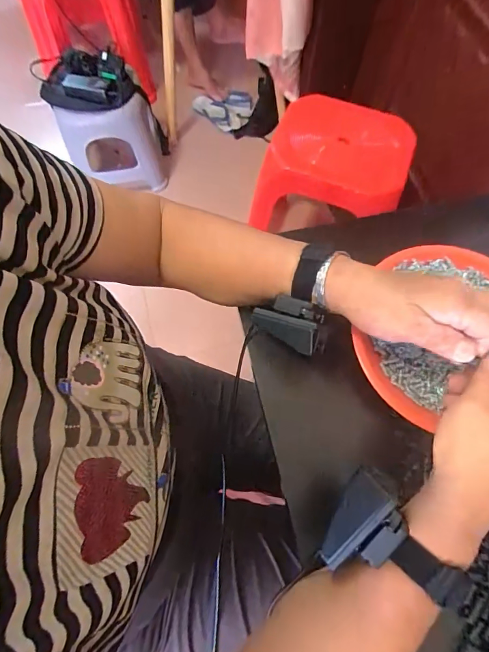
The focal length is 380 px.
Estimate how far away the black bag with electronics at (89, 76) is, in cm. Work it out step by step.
Edge pixels: (41, 83), (138, 86)
True size ≈ 28.0 cm
Size in the image = √((138 - 41)² + (86 - 83)²) = 97 px
Depth = focal length · true size / size in the image = 380 · 28.0 / 97 = 109.7 cm
